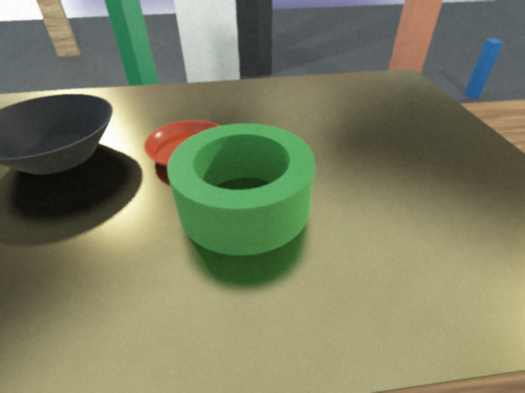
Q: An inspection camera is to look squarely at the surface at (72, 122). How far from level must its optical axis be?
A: approx. 40 deg
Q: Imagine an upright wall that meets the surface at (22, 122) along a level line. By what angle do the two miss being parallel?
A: approx. 39 deg
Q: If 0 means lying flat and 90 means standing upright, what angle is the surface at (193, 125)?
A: approx. 53 deg
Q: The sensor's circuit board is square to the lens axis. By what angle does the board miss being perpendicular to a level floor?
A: approx. 41 deg
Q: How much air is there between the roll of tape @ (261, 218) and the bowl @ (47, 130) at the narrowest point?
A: approx. 96 millimeters
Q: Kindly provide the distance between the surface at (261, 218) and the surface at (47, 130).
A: approx. 301 millimeters
